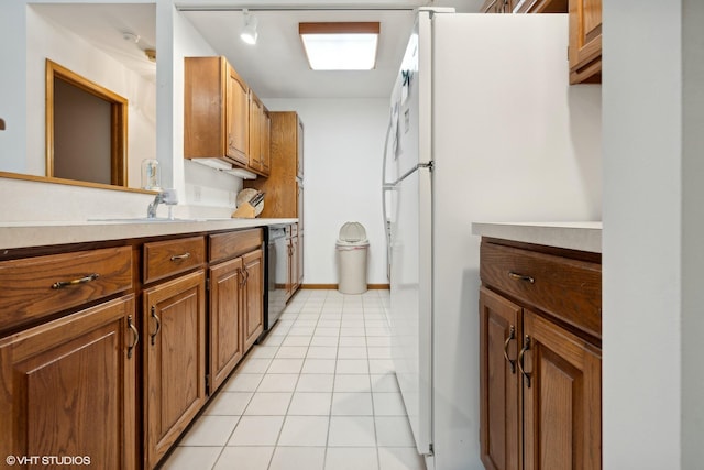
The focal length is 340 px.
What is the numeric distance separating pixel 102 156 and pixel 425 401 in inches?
96.7

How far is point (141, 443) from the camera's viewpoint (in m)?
1.02

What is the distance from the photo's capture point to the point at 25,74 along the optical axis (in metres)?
1.73

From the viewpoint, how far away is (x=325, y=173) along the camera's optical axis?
4465 mm

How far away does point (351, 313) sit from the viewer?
3334 millimetres

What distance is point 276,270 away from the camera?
279 cm

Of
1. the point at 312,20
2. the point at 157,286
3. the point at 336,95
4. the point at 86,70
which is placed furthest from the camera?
the point at 336,95

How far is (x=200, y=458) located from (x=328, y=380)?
0.76 meters

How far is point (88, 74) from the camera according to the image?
2.27 meters

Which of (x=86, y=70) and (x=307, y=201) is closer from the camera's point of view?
(x=86, y=70)

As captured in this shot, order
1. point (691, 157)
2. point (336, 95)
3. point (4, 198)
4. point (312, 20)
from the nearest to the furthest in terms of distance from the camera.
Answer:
point (691, 157)
point (4, 198)
point (312, 20)
point (336, 95)

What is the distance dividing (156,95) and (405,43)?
2.08 meters

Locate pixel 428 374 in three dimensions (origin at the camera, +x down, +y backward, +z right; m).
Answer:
(0.49, -1.19, 0.27)

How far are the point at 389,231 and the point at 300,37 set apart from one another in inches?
79.2

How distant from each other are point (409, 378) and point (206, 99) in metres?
2.40

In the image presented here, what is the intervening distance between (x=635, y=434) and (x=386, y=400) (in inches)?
58.9

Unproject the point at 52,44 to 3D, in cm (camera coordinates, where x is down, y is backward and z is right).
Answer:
(-114, -204, -180)

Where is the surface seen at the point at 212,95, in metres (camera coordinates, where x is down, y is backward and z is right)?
(-1.06, -2.57, -1.05)

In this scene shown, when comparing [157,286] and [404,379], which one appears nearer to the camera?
[157,286]

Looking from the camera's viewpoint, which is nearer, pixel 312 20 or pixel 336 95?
pixel 312 20

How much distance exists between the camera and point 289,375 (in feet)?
6.51

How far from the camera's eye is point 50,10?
2.21 m

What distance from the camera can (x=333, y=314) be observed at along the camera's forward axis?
3.30 m
